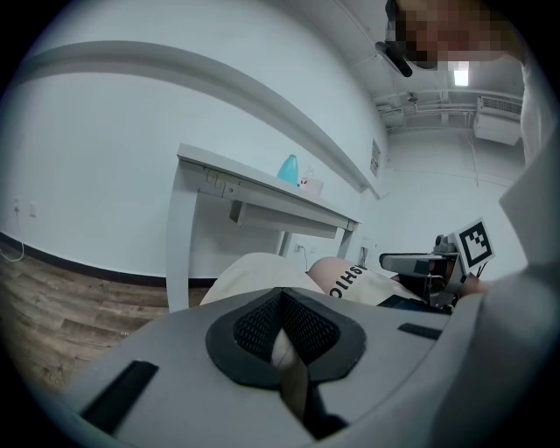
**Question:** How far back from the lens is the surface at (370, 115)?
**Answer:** Estimated at 152.0 centimetres.

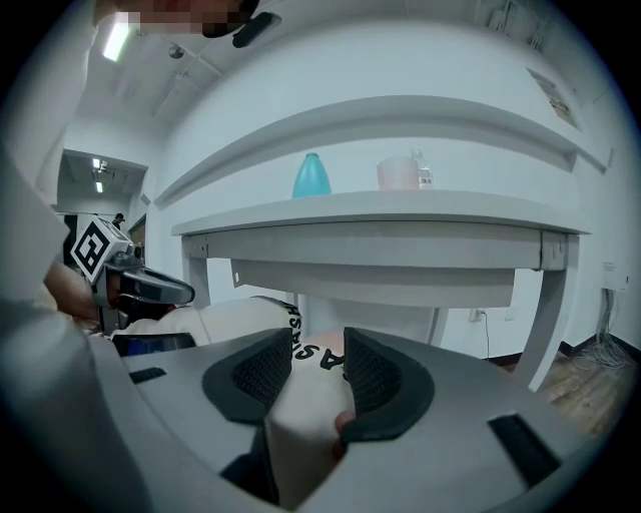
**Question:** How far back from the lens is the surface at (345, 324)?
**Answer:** Estimated at 80.0 centimetres.

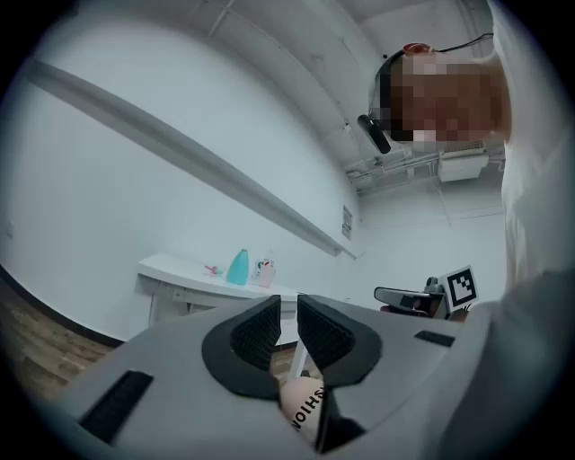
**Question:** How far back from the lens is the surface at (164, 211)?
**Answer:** Estimated at 71.6 centimetres.

